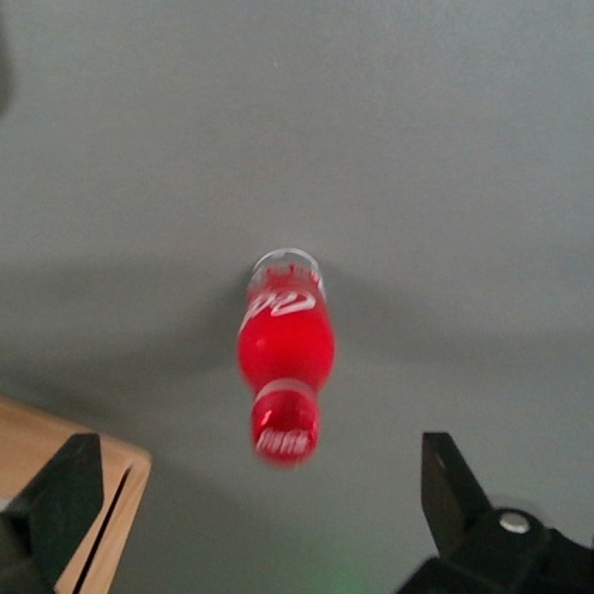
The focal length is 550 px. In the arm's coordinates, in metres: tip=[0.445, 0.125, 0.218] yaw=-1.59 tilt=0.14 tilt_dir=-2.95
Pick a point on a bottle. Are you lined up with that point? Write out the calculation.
Bottle: at (284, 342)
Spot straight below the gripper: (266, 244)
Gap right in the picture ≈ 0.009 m
Gap up in the picture ≈ -0.021 m
Picture right, in the arm's axes = (cos(yaw), sin(yaw)) = (cos(-1.59), sin(-1.59)) = (-0.019, -1.000)
Picture up, in the arm's axes = (-sin(yaw), cos(yaw)) = (1.000, -0.019)
Move = gap right × picture right + gap up × picture up = 0.009 × (-0.019, -1.000) + (-0.021) × (1.000, -0.019) = (-0.021, -0.009) m
Target = tip + move = (0.445, 0.125) + (-0.021, -0.009) = (0.424, 0.116) m
Distance to move = √((-0.021)² + (-0.009)²) = 0.023 m
Lined up (within 0.02 m)? 0.023 ≥ 0.02, so no
